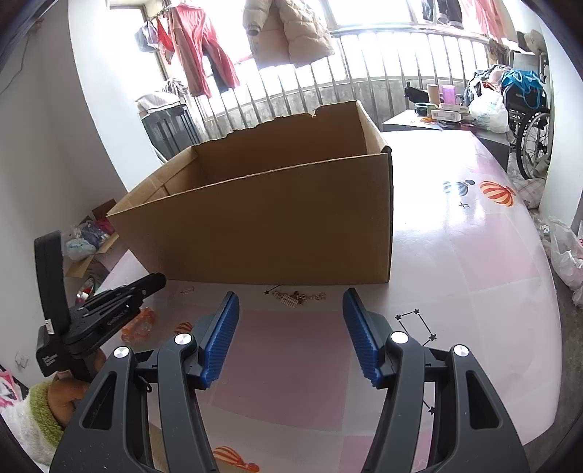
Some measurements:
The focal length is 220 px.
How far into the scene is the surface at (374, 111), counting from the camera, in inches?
The depth is 61.1 in.
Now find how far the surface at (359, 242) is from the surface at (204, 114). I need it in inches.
That's roughly 91.8 in.
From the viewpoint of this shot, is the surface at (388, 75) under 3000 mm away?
Yep
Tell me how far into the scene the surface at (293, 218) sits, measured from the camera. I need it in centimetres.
14.2 cm, roughly.
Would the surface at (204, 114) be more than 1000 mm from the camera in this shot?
Yep
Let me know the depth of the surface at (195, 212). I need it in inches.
6.1 in.
